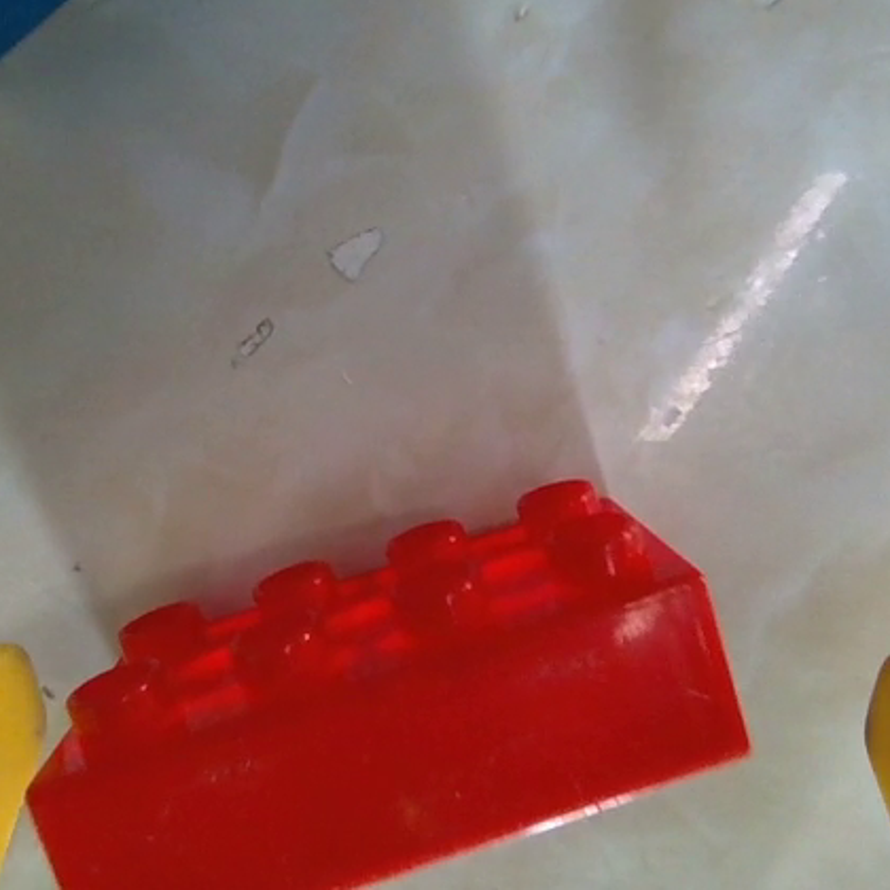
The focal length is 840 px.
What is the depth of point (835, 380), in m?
0.108
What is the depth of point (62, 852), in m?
0.073
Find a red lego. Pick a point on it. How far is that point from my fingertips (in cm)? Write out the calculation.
Where the fingertips would meet: pixel (454, 692), depth ~ 9.4 cm
Red lego: pixel (346, 732), depth ~ 7.6 cm
Forward = object depth - fingertip depth = 7.6 - 9.4 = -1.8 cm
Right of the fingertips ~ -1.0 cm
Down from the fingertips ~ -0.3 cm
Straight-line distance = sqrt(forward**2 + right**2 + down**2) = sqrt((-1.8)**2 + (-1.0)**2 + (-0.3)**2) = 2.1 cm
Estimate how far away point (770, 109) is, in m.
0.103
